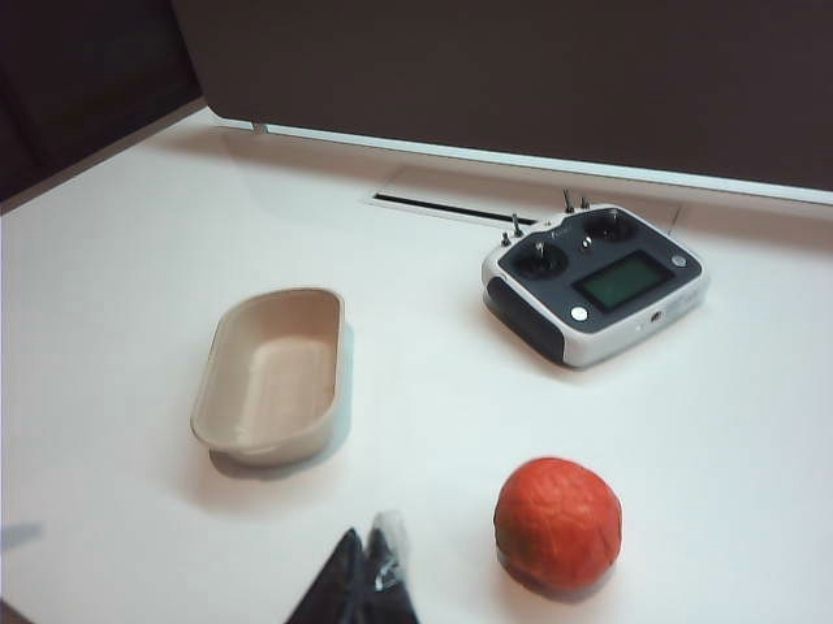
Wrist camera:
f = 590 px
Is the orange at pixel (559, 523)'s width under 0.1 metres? yes
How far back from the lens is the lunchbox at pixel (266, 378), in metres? 0.541
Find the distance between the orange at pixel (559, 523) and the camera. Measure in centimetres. 33.0
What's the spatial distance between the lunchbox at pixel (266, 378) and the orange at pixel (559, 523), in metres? 0.309
